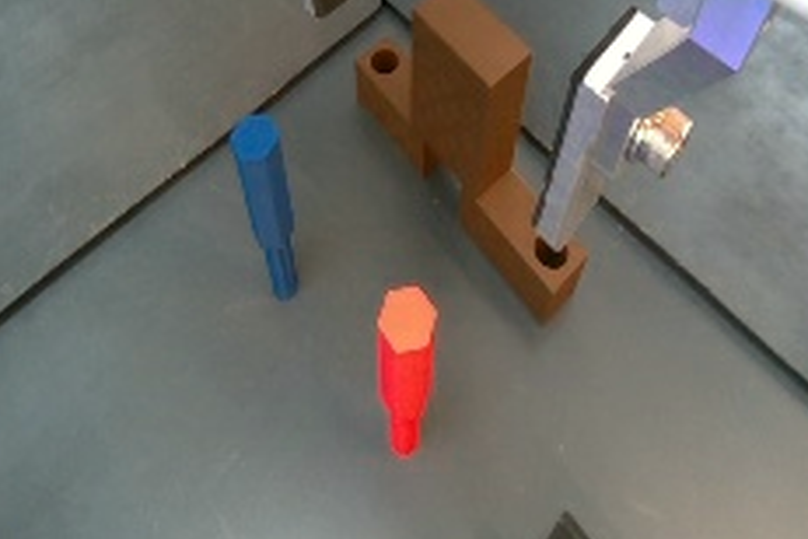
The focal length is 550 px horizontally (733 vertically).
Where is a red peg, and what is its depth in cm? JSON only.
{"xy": [407, 320], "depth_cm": 21.0}
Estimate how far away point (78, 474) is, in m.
0.279
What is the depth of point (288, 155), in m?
0.378
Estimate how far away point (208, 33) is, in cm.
36.7
